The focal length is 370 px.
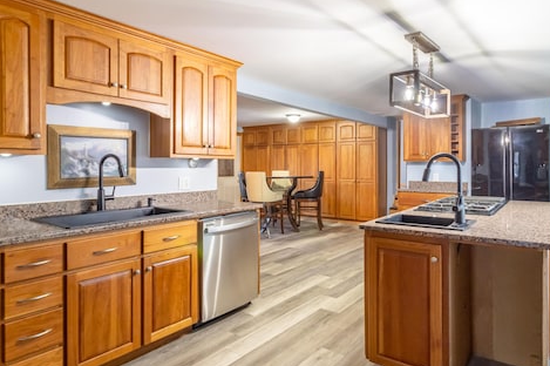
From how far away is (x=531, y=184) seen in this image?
4.79 meters

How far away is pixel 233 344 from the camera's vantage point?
262cm

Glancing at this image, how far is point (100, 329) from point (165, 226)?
0.70 meters

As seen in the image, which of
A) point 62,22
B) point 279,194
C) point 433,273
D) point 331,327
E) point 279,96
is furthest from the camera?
point 279,194

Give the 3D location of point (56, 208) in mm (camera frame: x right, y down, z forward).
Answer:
(-1462, 173, 2629)

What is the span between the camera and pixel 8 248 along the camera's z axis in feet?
6.21

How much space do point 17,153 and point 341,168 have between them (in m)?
6.55

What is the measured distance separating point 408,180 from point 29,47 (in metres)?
5.07

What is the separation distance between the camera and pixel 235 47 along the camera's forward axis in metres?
3.13

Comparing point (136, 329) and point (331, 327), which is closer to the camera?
point (136, 329)

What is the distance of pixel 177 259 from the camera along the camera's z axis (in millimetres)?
2646

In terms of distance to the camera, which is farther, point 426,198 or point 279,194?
point 279,194

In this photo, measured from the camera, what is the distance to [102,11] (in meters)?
2.46

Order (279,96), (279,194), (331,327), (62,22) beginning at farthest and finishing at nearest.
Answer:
(279,194), (279,96), (331,327), (62,22)

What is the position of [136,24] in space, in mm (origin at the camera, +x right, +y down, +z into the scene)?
(-942, -1089, 2660)

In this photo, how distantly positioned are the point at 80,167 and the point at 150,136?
0.60 m

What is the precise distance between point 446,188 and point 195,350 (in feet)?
14.0

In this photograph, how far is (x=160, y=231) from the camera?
2536mm

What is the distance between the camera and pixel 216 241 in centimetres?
289

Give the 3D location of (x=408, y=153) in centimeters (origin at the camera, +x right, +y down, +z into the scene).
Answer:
(203, -45, 554)

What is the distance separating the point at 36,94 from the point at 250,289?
81.6 inches

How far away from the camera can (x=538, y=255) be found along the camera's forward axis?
6.67 feet
